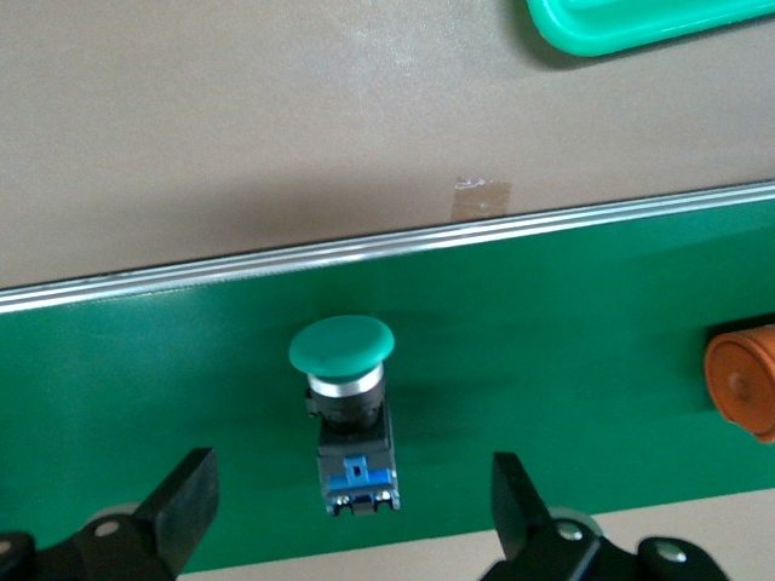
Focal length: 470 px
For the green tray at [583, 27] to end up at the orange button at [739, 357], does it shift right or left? right
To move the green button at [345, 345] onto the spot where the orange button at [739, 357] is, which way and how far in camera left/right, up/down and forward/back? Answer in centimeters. right 15.5, down 0.7, forward 1.3
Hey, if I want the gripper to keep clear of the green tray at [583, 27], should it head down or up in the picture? down
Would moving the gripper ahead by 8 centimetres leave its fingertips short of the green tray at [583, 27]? No
